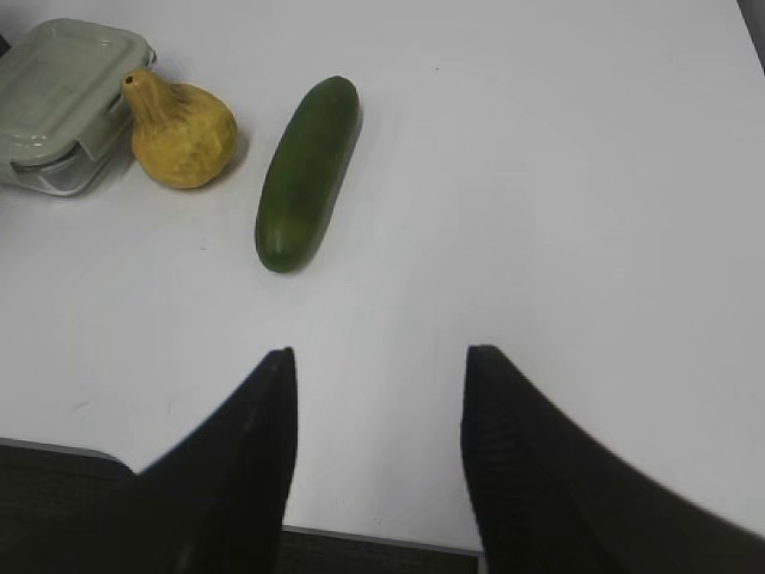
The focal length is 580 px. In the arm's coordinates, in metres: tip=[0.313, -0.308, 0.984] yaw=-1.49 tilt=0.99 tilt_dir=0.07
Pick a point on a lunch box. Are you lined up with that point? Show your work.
Lunch box: at (61, 102)
Spot straight below the gripper: (362, 541)
Gap right in the picture ≈ -0.202 m
Gap up in the picture ≈ 0.264 m
Picture right, in the arm's axes = (cos(yaw), sin(yaw)) = (cos(-1.49), sin(-1.49)) = (0.081, -0.997)
Picture up, in the arm's axes = (-sin(yaw), cos(yaw)) = (0.997, 0.081)
Move = gap right · picture right + gap up · picture up = -0.202 · (0.081, -0.997) + 0.264 · (0.997, 0.081) = (0.247, 0.223) m
Goal = tip + move = (0.313, -0.308) + (0.247, 0.223) = (0.560, -0.085) m
Length of the move = √(0.247² + 0.223²) = 0.333 m
Lined up (within 0.02 m)? 0.333 ≥ 0.02, so no
